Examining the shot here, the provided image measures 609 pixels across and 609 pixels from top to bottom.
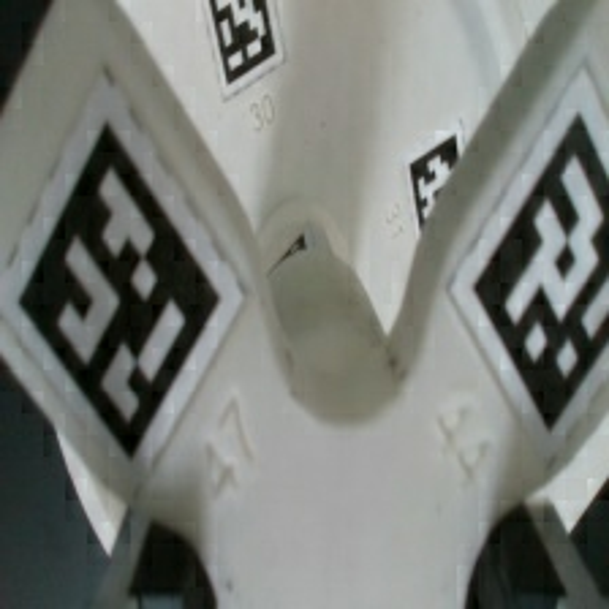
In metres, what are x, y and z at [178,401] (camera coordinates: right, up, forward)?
(-0.019, -0.008, 0.064)

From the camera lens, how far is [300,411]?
6.6 cm

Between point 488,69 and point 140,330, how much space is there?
0.160m

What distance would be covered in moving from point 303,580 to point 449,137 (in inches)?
5.56

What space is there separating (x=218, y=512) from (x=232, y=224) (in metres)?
0.027

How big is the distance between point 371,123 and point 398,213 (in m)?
0.025

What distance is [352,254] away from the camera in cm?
18.7

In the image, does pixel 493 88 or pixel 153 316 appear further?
pixel 493 88

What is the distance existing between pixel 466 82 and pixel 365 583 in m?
0.142

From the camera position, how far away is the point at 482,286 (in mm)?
63

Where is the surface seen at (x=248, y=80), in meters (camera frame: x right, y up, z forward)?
(-0.024, 0.049, 0.172)

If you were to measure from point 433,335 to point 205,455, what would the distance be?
0.036 meters

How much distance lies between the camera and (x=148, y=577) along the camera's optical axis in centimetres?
6.7

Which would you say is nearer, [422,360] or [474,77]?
[422,360]

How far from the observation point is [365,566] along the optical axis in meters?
0.073

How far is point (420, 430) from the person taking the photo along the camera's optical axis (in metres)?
0.068

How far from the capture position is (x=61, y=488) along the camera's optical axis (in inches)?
7.66

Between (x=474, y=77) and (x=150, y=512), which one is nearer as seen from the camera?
(x=150, y=512)

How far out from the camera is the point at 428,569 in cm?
7.4

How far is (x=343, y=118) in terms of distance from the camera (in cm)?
17.8

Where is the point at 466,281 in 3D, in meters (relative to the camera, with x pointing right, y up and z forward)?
(0.023, 0.001, 0.063)
